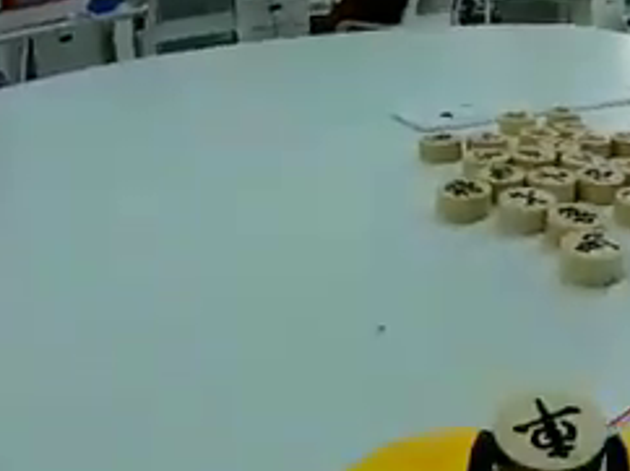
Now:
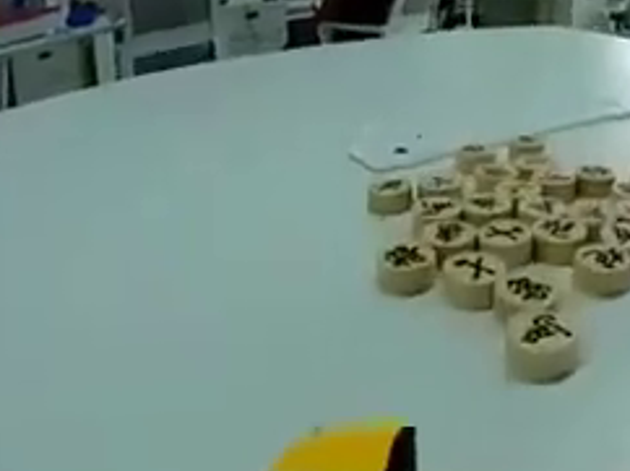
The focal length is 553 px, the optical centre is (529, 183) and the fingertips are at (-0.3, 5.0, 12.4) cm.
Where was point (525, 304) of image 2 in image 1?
[575, 226]
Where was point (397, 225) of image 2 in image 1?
[449, 169]
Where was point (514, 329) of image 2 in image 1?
[566, 244]
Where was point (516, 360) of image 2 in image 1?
[570, 267]
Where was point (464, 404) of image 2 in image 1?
[523, 304]
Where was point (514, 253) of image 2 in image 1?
[561, 191]
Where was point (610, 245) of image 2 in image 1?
out of view
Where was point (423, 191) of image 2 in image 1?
[472, 143]
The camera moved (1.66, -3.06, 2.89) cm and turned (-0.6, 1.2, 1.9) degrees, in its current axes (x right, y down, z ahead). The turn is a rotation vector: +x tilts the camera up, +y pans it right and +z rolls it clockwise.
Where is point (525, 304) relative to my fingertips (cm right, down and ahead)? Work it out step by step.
In image 1: (575, 226)
Lens distortion: small
Without the rotation = (575, 226) rotated by (0.6, -1.2, -1.9) degrees = (565, 219)
Parallax in y = 219 - 304 = -85 px
Pixels from centre = 219 - 183 = 36 px
Depth = (focal length × move down - pixels from centre × move ahead) / parallax = (553 × (-3.06) - 36 × 2.89) / (-85) = (-1692.18 - 104.04) / (-85) = -1796.22 / (-85) = 21.1 cm
Right of the camera = (x - centre x) × depth / focal length = (525 - 529) × 21.1 / 553 = -0.2 cm
Down from the camera = (y - centre y) × depth / focal length = (304 - 183) × 21.1 / 553 = 4.6 cm
From the fingertips = (right, down, depth) - fingertips = (-0.2, 4.6, 21.1) - (-0.3, 5.0, 12.4) = (0.1, -0.4, 8.7) cm
Would the fingertips close on that exact spot? no
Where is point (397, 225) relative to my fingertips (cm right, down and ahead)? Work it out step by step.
In image 1: (449, 169)
Lens distortion: small
Without the rotation = (449, 169) rotated by (0.6, -1.2, -1.9) degrees = (437, 166)
Parallax in y = 166 - 225 = -59 px
Pixels from centre = 166 - 183 = -17 px
Depth = (focal length × move down - pixels from centre × move ahead) / parallax = (553 × (-3.06) - (-17) × 2.89) / (-59) = (-1692.18 - (-49.13)) / (-59) = -1643.05 / (-59) = 27.8 cm
Right of the camera ≈ -6.8 cm
Down from the camera ≈ 2.1 cm
From the fingertips = (right, down, depth) - fingertips = (-6.8, 2.1, 27.8) - (-0.3, 5.0, 12.4) = (-6.5, -2.9, 15.4) cm
Would the fingertips close on that exact spot? no
